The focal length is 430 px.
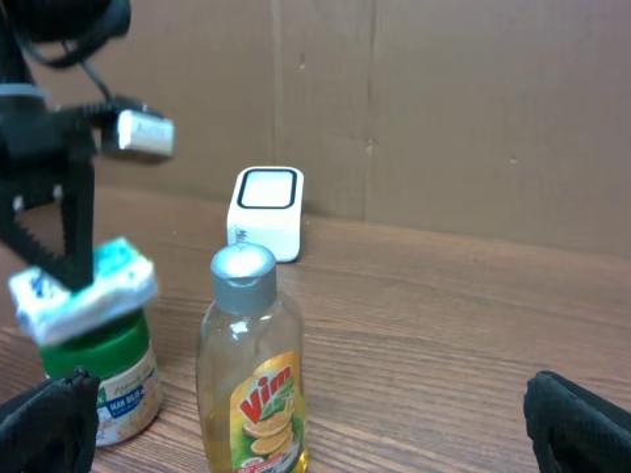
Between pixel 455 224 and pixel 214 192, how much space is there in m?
0.404

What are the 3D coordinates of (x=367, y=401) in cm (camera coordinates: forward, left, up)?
(33.3, -4.1, -12.9)

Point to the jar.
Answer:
(103, 375)

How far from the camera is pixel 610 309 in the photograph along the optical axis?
1.454 feet

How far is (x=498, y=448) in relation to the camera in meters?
0.293

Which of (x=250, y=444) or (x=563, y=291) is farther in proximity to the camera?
(x=563, y=291)

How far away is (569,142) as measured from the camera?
1.695 ft

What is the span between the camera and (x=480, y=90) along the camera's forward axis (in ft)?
1.734

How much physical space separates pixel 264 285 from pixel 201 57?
54.9 cm

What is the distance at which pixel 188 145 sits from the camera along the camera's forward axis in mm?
725

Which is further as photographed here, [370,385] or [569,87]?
[569,87]

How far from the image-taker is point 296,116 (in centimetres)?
63.2

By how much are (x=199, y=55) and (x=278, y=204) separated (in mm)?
296

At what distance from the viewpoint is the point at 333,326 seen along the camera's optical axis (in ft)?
1.372

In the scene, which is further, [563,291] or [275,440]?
[563,291]

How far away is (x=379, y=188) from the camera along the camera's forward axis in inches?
24.80

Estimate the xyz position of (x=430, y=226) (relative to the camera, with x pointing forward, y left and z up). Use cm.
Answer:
(62.6, -16.9, 1.5)

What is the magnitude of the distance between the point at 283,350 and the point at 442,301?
0.282 metres
